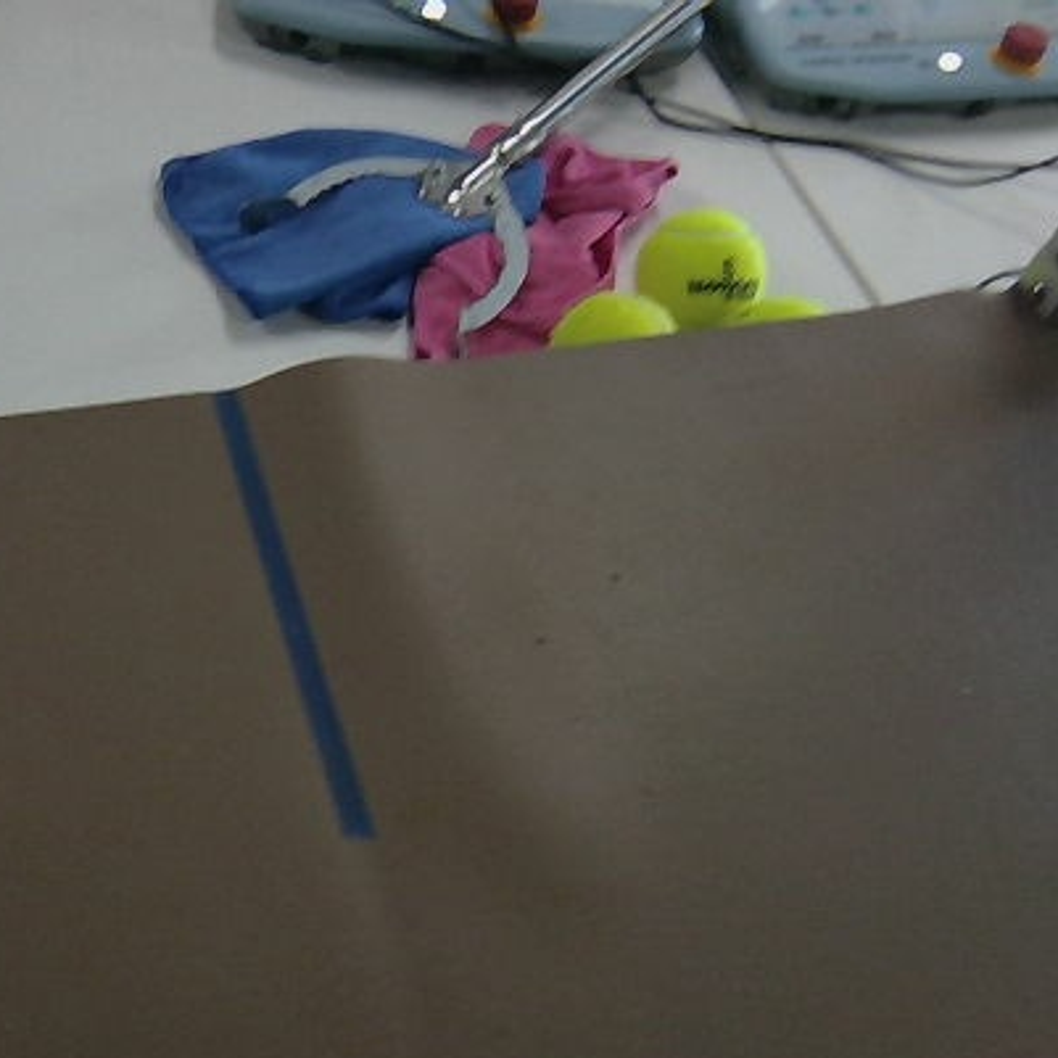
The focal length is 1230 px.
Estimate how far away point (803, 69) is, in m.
0.718
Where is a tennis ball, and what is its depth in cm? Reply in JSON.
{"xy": [705, 257], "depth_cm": 58.6}
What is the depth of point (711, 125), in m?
0.716
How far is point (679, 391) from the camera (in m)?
0.466
